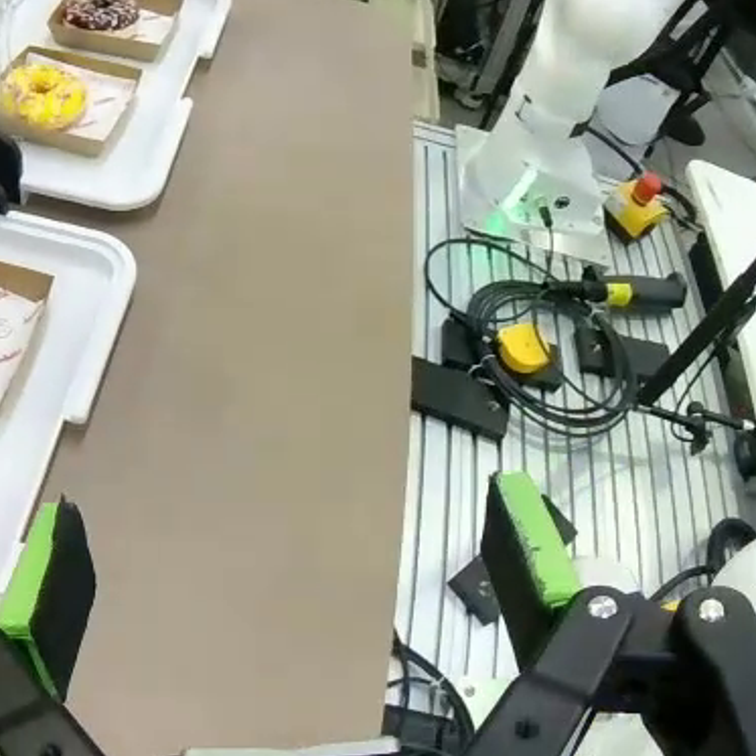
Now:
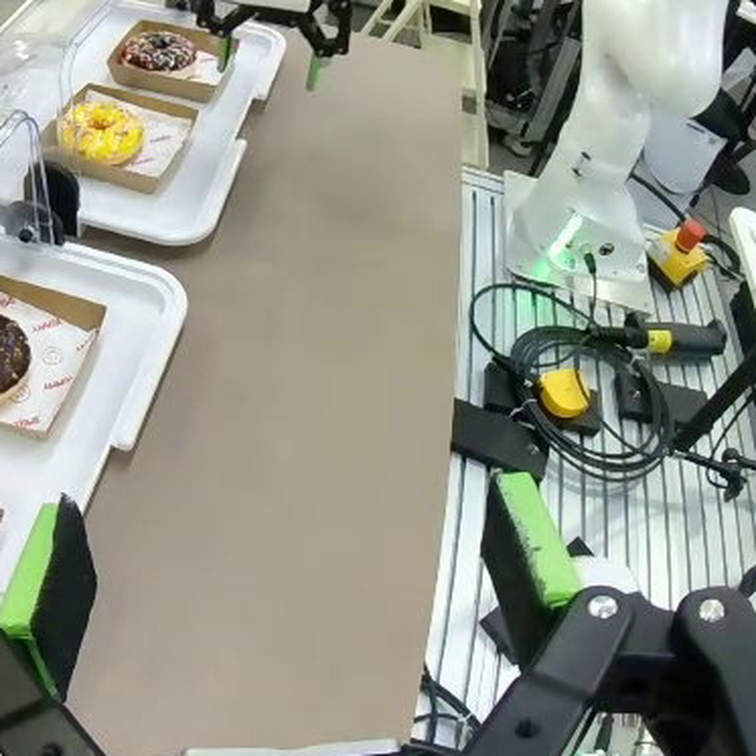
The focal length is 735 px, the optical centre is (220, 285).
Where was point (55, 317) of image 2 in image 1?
[1, 288]
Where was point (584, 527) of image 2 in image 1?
[549, 484]
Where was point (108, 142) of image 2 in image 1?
[50, 106]
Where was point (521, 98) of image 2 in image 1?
[471, 51]
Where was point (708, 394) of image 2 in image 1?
[670, 347]
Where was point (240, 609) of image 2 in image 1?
[203, 582]
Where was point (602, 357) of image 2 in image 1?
[561, 311]
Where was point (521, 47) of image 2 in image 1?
[471, 0]
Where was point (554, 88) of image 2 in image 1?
[504, 41]
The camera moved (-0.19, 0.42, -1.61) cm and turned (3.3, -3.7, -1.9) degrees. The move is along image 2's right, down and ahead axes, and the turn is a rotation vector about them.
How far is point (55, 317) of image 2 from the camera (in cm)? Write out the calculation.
Same point in image 1: (1, 288)
Lens distortion: small
Corrected for the turn = (1, 288) rotated by (-3.3, 3.7, 1.9) degrees = (51, 324)
Shift in y = 324 - 317 = 7 px, too small to triangulate
Depth ≈ 61.7 cm
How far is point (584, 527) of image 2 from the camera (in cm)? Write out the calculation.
Same point in image 1: (549, 484)
Lens distortion: too large to triangulate
Depth ≈ 69.9 cm
